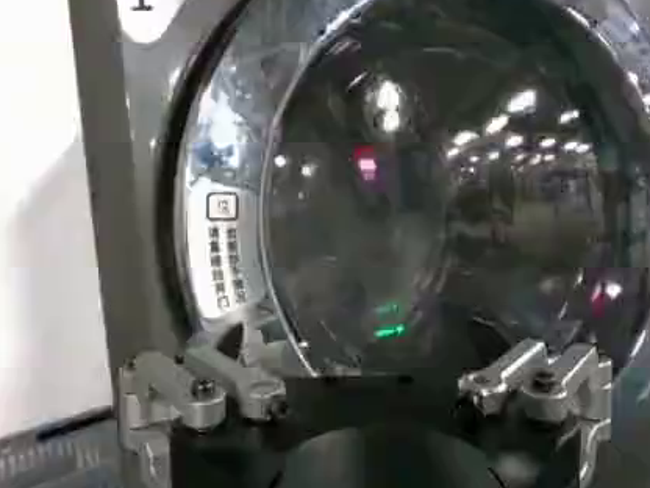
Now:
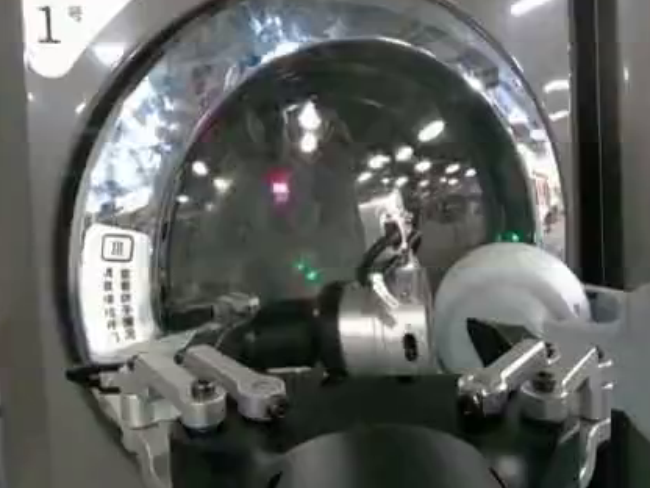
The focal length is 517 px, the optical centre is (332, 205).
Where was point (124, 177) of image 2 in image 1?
[221, 138]
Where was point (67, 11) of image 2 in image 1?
out of view
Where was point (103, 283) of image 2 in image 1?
[210, 244]
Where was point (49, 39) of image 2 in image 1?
[142, 6]
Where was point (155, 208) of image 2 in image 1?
[256, 165]
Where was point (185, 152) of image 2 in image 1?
[279, 111]
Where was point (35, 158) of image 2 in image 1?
[134, 124]
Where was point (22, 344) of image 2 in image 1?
[130, 313]
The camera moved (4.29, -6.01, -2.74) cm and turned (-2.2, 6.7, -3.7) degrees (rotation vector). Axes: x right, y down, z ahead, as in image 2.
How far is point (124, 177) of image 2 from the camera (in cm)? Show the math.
In image 1: (221, 138)
Lens distortion: small
Corrected for the turn = (221, 138) rotated by (2.2, -6.7, 3.7) degrees = (160, 106)
Shift in y = 106 - 177 = -71 px
Pixels from centre = 106 - 205 = -99 px
Depth = (focal length * move down - pixels from centre * move ahead) / shift = (517 * (-6.01) - (-99) * (-2.74)) / (-71) = (-3107.17 - 271.26) / (-71) = -3378.43 / (-71) = 47.6 cm
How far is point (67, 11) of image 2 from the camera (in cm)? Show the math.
In image 1: out of view, so can't triangulate
Depth: about 45.9 cm
